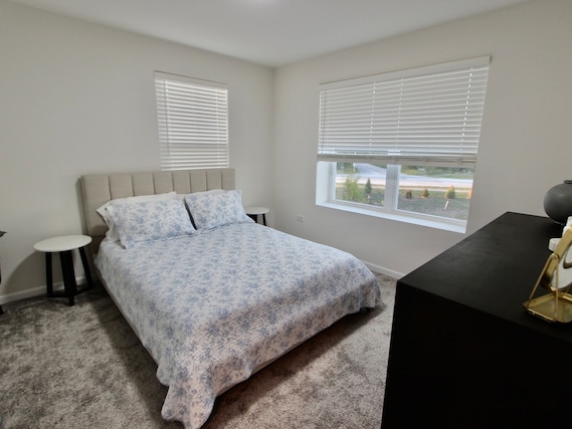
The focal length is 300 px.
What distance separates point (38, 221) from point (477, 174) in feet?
12.4

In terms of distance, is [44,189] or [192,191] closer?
[44,189]

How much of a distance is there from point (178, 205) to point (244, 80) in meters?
1.83

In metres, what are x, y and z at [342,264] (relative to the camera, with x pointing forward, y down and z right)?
(2.27, 0.38, 0.43)

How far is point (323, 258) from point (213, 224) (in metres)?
1.33

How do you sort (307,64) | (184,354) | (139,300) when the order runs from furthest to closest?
(307,64) → (139,300) → (184,354)

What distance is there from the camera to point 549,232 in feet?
4.74

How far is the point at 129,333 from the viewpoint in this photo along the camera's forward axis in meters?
2.25

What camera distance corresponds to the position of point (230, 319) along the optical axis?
162cm

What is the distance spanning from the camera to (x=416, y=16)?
236 centimetres

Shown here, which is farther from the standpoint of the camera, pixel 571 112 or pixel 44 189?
pixel 44 189

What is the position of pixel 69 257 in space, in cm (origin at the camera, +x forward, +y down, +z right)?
(261, 37, -182)

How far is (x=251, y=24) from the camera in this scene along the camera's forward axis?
2.61 metres

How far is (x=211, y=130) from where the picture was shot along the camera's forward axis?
11.8 ft

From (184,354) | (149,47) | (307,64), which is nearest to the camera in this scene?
(184,354)

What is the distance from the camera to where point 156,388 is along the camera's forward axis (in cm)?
174

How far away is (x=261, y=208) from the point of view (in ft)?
13.0

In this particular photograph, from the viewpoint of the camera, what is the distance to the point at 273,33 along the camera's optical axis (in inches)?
110

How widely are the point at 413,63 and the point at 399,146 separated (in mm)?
736

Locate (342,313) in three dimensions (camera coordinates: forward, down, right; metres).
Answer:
(2.22, 0.74, 0.42)

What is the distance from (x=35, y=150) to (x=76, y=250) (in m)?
0.95

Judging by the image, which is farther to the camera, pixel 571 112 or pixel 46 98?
pixel 46 98

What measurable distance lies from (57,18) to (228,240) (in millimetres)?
2298
